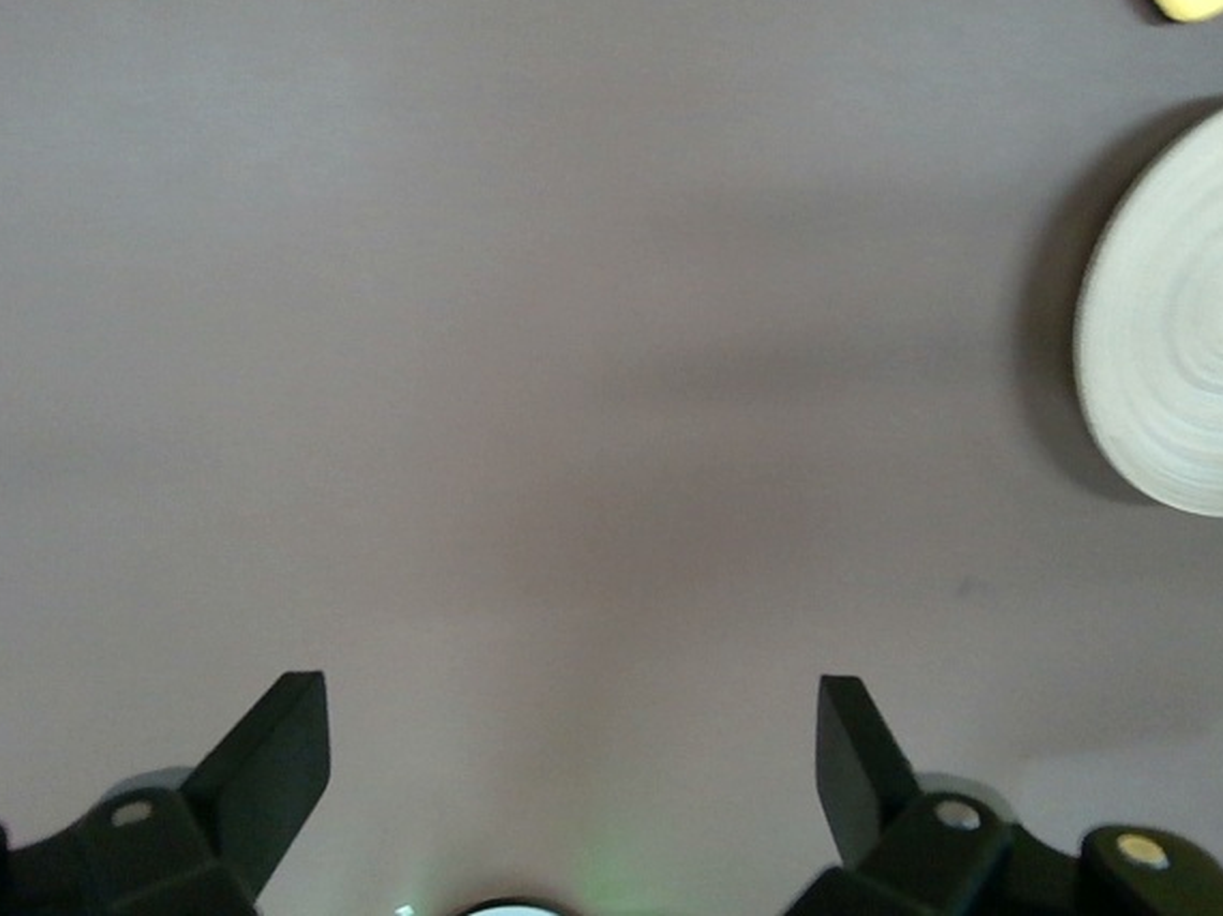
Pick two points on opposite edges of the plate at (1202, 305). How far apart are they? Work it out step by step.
Actual size ≈ 26.7 cm
Edge pixels: (1188, 131), (1188, 511)
Size in the image = 511 - 131 = 380 px
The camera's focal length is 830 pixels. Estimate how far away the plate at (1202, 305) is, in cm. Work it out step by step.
Distance = focal length * actual size / size in the image = 830 * 26.7 / 380 = 58.3 cm
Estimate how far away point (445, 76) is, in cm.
49.4
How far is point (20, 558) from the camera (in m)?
0.550
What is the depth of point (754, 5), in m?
0.505
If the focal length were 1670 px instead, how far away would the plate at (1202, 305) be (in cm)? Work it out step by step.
Distance = focal length * actual size / size in the image = 1670 * 26.7 / 380 = 117.3 cm
